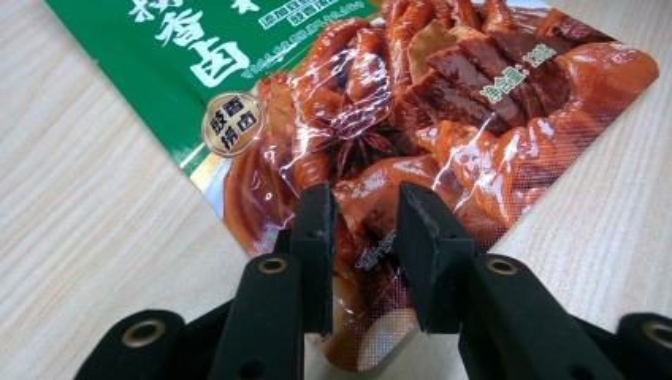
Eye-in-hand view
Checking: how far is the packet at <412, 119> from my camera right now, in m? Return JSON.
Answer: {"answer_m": 0.120}
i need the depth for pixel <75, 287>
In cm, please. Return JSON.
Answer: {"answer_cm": 11.2}
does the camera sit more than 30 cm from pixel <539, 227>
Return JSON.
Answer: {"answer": false}
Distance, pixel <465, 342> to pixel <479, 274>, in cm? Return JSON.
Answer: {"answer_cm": 1.6}
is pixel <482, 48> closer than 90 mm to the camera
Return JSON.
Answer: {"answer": false}
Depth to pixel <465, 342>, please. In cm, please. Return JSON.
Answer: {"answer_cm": 7.1}
